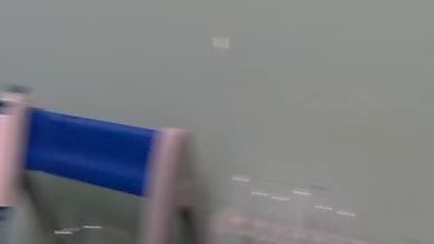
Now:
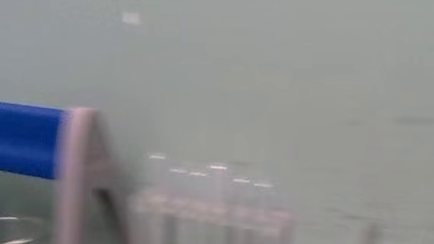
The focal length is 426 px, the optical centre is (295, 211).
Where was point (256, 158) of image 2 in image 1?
[336, 183]
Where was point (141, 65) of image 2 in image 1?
[228, 88]
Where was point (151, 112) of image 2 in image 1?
[234, 134]
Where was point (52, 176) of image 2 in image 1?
[141, 192]
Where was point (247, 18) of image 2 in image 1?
[337, 46]
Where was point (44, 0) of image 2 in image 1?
[142, 25]
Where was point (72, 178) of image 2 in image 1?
[161, 196]
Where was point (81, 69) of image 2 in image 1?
[170, 90]
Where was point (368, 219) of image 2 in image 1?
out of view
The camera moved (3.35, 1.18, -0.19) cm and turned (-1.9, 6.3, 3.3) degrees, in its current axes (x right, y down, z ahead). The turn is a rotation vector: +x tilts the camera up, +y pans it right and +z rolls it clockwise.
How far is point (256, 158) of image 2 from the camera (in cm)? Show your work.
Match in image 1: (336, 183)
Lens distortion: small
Without the rotation = (336, 183) rotated by (1.9, -6.3, -3.3) degrees = (287, 168)
Disparity in x = 287 − 256 = 31 px
Pixels from centre = 287 − 295 = -8 px
Depth = (focal length × move right − pixels from centre × move ahead) / disparity = (426 × 3.35 − (-8) × (-0.19)) / 31 = (1427.1 − 1.52) / 31 = 1425.58 / 31 = 46.0 cm
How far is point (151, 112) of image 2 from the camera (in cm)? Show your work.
Match in image 1: (234, 134)
Lens distortion: small
Without the rotation = (234, 134) rotated by (1.9, -6.3, -3.3) degrees = (180, 123)
Disparity in x = 180 − 151 = 29 px
Pixels from centre = 180 − 295 = -115 px
Depth = (focal length × move right − pixels from centre × move ahead) / disparity = (426 × 3.35 − (-115) × (-0.19)) / 29 = (1427.1 − 21.85) / 29 = 1405.25 / 29 = 48.5 cm
